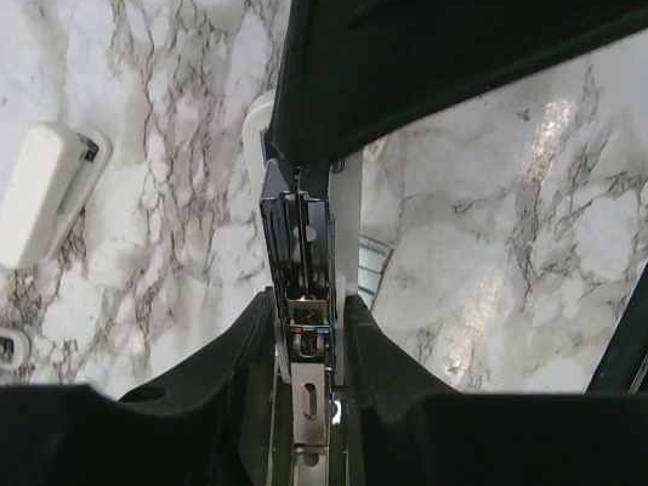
Operator: Would you say point <364, 46> is behind point <206, 312>, depth-wise, from the camera's view?
[a] No
[b] Yes
Robot: [a]
Operator: Would you say point <323, 57> is behind point <519, 382>, depth-wise, from the camera's view?
[a] Yes
[b] No
Robot: [b]
Operator: Estimate the camera's range to point <104, 49>.
[a] 0.201 m
[b] 0.329 m
Robot: [b]
Operator: Depth reading at point <535, 295>?
[a] 0.310 m
[b] 0.458 m
Robot: [a]
